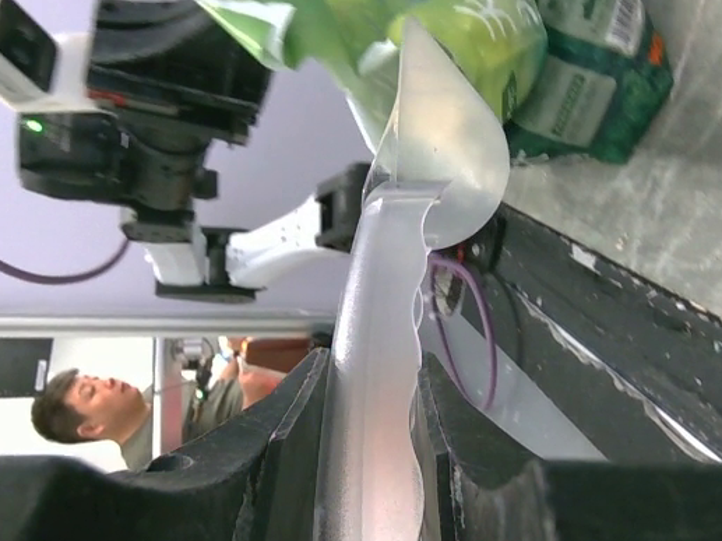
Input: Would you say the point at x=14, y=17 is behind the point at x=168, y=392, depth-wise, from the camera's view? Return JSON.
Output: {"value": false}
Input: What is the depth value of the point at x=148, y=125 (mm)? No need to be exact. Return JSON.
Output: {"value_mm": 345}
Input: depth from camera for the point at x=363, y=368
Give it in mm. No need to be exact. Return JSON.
Output: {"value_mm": 138}
Input: Estimate how far from the lens the point at x=500, y=354 is. Give it in mm. No need to be exact. Return JSON.
Output: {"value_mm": 491}
Input: is the point at x=451, y=459 further away than 45 millimeters from cam
Return JSON.
Output: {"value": true}
Input: Report the depth value at the point at x=395, y=371. Give it in mm. No need to be exact. Return JSON.
Output: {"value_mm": 138}
Input: In three-dimensional space, how far apart are the point at x=168, y=392 and the point at x=14, y=17 (mm)? No need to be exact. Return JSON.
Output: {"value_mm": 767}
